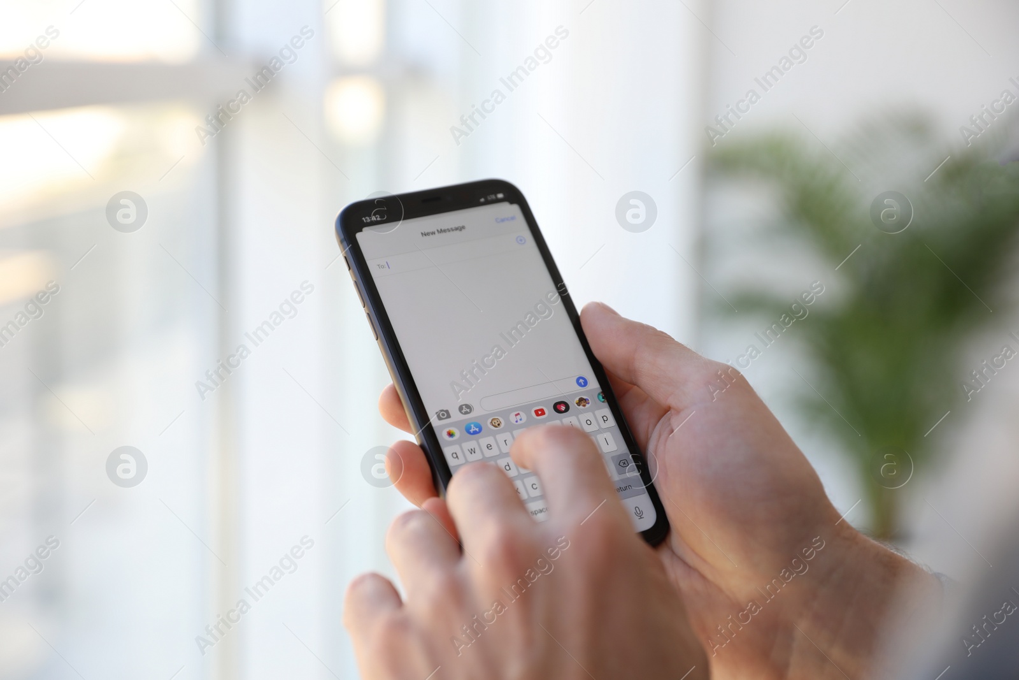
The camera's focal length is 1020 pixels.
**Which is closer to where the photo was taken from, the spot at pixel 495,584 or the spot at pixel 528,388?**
The spot at pixel 495,584.

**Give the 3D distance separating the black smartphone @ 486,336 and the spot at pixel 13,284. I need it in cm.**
20.0 centimeters.

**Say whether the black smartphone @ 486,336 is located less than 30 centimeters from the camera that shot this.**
No.

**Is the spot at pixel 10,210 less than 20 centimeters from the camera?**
No.

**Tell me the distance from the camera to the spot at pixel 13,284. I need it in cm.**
41.3 centimeters.

